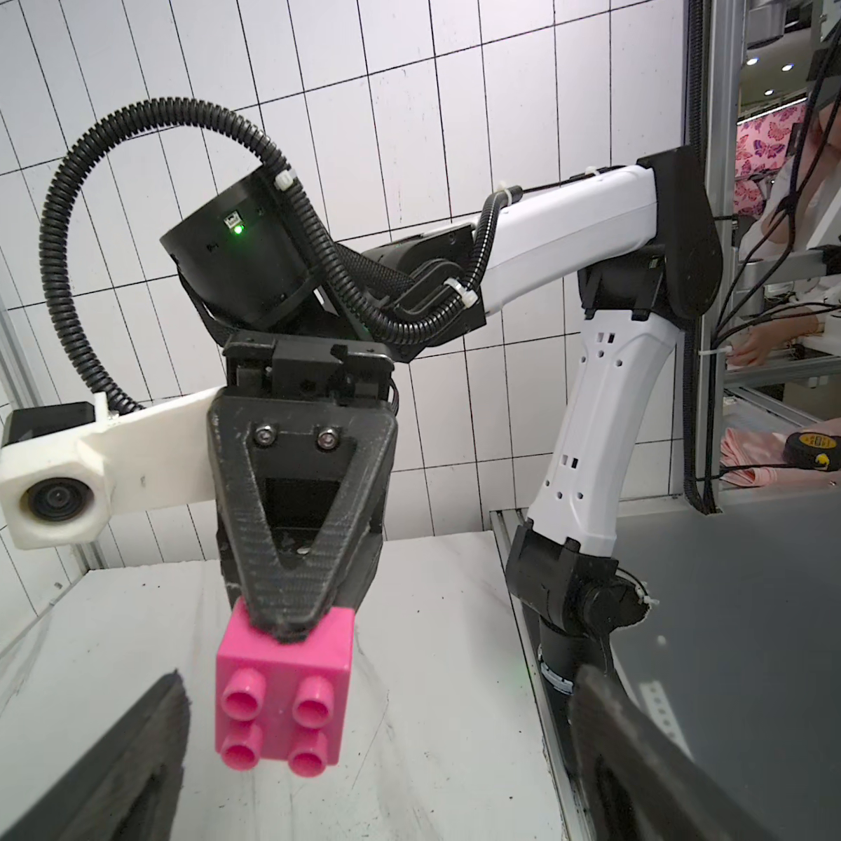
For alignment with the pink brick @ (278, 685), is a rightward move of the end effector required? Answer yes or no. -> No.
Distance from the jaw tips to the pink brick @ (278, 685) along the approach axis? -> 1.0 cm.
